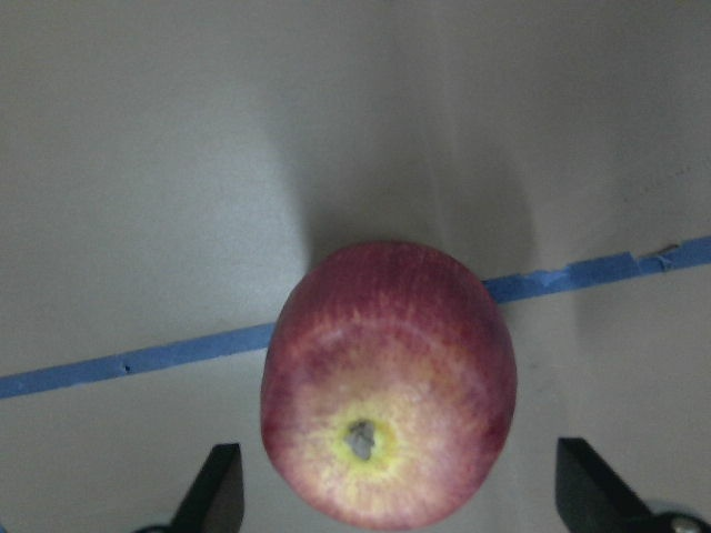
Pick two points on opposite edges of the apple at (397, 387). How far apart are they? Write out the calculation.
Real span ≈ 6.7 cm
Opposite edges: (269, 345), (509, 425)
Apparent span = √((509 − 269)² + (425 − 345)²) = 253 px
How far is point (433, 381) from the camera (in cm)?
12.3
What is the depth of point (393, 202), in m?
0.169
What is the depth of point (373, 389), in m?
0.124
